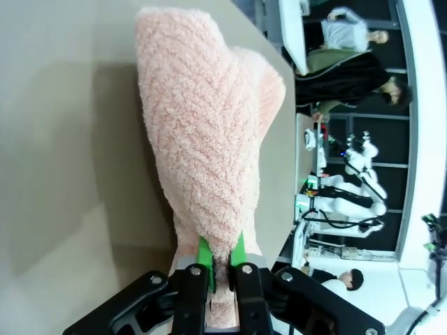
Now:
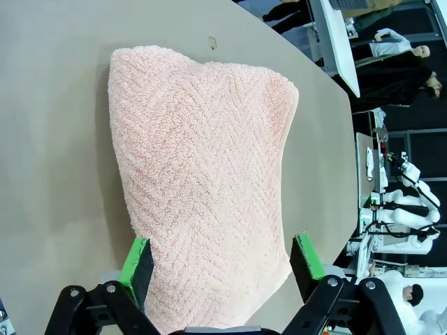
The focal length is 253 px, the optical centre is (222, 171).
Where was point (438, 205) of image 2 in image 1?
[383, 197]
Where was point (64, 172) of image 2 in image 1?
out of view
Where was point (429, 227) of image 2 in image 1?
[373, 219]
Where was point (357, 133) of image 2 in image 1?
[298, 114]
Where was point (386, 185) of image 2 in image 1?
[324, 165]
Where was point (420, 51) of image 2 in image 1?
[376, 37]
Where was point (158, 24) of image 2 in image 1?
out of view
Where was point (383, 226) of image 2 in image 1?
[320, 213]
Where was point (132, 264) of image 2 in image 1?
on the gripper
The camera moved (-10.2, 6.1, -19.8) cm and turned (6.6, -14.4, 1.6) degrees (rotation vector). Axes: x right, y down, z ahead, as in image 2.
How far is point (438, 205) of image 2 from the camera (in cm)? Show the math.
Same point in image 1: (383, 197)
Lens distortion: too large to triangulate
Estimated depth: about 148.2 cm
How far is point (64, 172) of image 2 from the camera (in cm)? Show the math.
Same point in image 1: out of view, so can't triangulate
Estimated depth: about 16.1 cm
